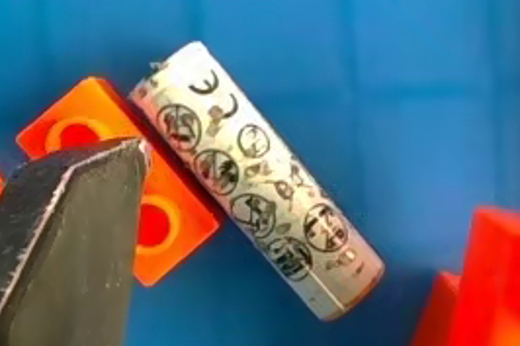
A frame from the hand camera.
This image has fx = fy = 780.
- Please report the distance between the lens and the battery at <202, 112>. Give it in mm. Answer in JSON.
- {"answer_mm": 123}
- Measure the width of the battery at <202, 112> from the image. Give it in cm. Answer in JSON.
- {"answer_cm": 1.4}
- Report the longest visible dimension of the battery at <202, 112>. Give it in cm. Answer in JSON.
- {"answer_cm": 5.0}
